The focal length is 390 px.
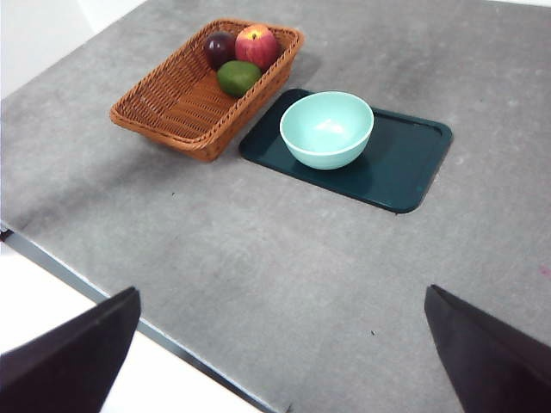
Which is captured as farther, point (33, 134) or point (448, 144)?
point (33, 134)

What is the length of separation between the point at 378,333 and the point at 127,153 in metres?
0.45

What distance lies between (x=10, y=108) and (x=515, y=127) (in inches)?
33.60

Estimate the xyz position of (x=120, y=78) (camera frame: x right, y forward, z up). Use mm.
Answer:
(-307, 739, 240)

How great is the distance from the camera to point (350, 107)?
20.57 inches

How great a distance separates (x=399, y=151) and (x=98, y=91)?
55.5 cm

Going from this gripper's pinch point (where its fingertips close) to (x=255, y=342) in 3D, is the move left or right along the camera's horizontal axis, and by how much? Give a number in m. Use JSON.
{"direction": "left", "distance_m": 0.029}

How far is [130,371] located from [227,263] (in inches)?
5.84

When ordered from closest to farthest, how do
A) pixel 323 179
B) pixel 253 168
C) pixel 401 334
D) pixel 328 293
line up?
pixel 401 334 → pixel 328 293 → pixel 323 179 → pixel 253 168

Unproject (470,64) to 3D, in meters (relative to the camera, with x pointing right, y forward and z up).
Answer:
(0.295, 0.612, 0.222)

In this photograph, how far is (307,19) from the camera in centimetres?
76.8

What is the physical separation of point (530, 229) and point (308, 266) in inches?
9.72

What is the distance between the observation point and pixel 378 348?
0.38 metres

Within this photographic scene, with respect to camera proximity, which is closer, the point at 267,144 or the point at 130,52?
the point at 267,144

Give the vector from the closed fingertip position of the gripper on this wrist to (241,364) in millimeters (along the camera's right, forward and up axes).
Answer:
(-42, 264, -128)

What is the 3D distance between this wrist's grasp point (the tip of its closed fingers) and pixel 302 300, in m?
0.30

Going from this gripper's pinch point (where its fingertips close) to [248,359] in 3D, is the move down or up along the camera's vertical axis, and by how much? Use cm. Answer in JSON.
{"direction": "down", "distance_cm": 12.4}

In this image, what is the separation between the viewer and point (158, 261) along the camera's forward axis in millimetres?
475

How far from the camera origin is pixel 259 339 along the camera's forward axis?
399mm

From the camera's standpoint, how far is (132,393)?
1.269 ft

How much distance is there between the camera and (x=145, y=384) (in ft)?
1.28

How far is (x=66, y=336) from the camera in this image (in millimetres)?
90

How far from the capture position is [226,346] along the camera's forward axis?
400 mm

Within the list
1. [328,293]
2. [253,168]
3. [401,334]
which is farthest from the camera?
[253,168]

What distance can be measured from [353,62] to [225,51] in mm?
216

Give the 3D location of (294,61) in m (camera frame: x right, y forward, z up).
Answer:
(0.020, 0.690, 0.256)

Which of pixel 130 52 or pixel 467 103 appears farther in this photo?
pixel 130 52
